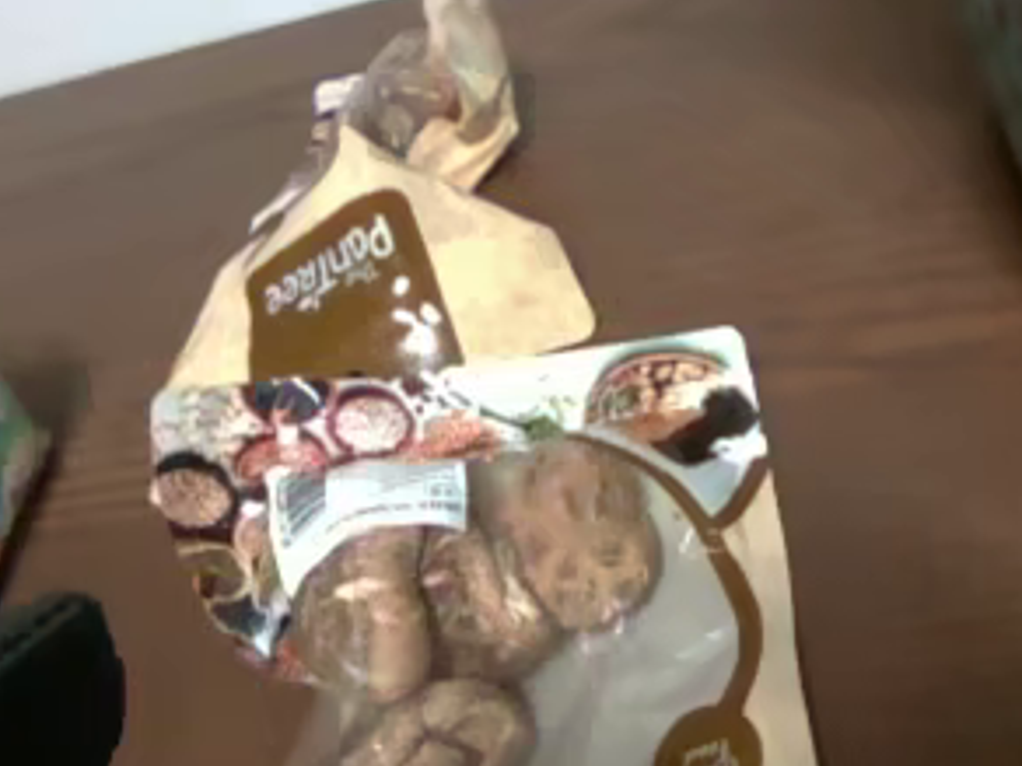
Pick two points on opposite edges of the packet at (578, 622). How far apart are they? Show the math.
Physical size ≈ 12.4 cm
Endpoints: (254, 652), (787, 603)
Size in the image = √((787 − 254)² + (652 − 603)²) = 535 px
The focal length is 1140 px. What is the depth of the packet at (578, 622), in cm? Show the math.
Distance from the camera = focal length × physical size / size in the image = 1140 × 12.4 / 535 = 26.4 cm
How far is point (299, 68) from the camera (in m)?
0.592
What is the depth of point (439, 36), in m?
0.447
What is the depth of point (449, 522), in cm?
25.5
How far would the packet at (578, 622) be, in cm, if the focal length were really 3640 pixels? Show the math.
Distance from the camera = focal length × physical size / size in the image = 3640 × 12.4 / 535 = 84.4 cm
